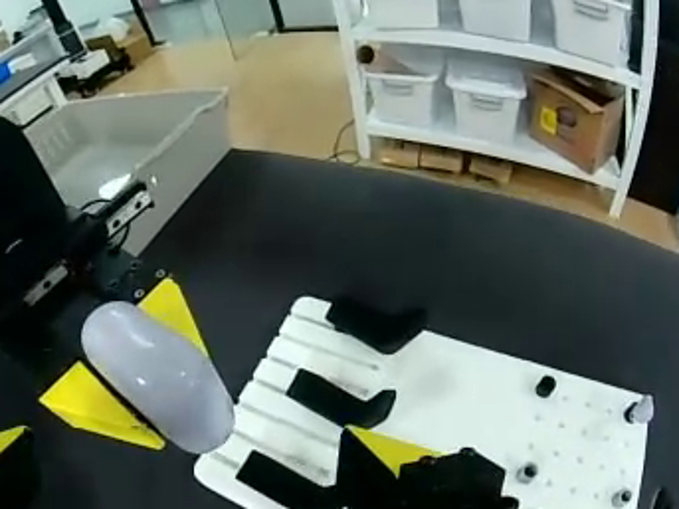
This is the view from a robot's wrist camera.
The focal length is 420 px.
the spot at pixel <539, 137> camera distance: 1504 mm
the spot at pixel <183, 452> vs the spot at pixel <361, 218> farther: the spot at pixel <361, 218>
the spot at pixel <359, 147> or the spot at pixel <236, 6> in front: the spot at pixel <359, 147>
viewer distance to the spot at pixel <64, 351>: 130 mm
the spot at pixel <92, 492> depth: 216 mm
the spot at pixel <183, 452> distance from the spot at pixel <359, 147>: 1677 mm
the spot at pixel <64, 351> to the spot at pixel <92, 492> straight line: 165 mm
